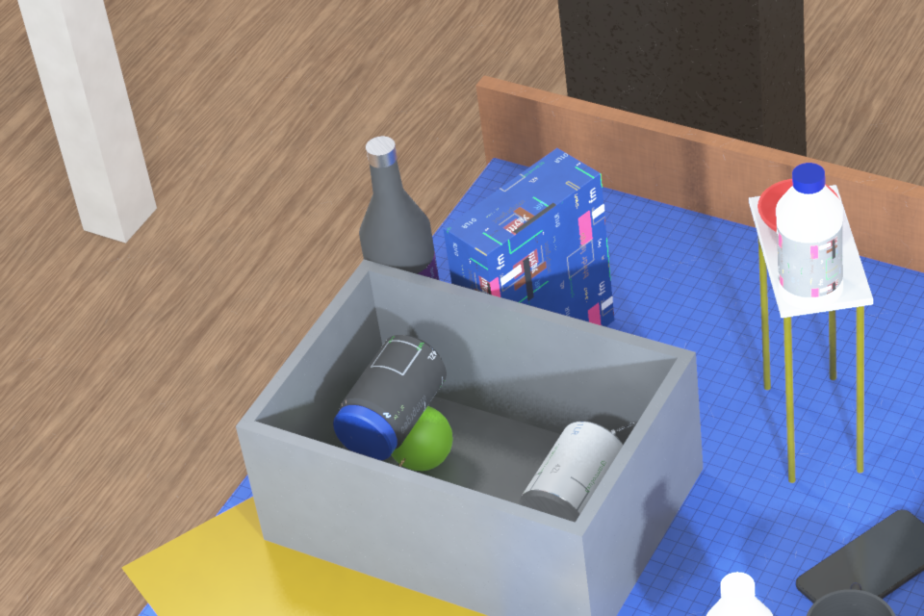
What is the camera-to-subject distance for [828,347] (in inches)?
105.75

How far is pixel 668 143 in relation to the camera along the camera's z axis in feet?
9.243

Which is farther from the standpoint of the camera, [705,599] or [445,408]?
[445,408]

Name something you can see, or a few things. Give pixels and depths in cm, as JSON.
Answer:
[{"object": "box", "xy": [539, 242], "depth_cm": 258.6}, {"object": "jar", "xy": [390, 397], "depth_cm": 250.9}]

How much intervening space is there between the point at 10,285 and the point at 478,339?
5.842ft

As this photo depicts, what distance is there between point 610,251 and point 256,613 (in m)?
0.624

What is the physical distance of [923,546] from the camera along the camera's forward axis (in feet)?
8.075

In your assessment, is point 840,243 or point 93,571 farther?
point 93,571

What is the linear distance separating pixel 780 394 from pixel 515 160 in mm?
498

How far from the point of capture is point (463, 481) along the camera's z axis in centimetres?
259.8

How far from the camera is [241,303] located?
13.433 ft

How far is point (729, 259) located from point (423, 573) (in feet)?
1.874

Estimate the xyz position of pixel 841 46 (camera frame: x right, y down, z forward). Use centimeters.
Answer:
(67.2, -46.3, 440.9)

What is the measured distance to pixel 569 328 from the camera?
8.232 ft

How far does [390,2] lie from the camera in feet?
15.264

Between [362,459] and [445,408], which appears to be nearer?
[362,459]

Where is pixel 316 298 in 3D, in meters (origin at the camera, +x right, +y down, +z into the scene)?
(-0.239, -0.015, 4.083)

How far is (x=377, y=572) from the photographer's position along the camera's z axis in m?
2.511
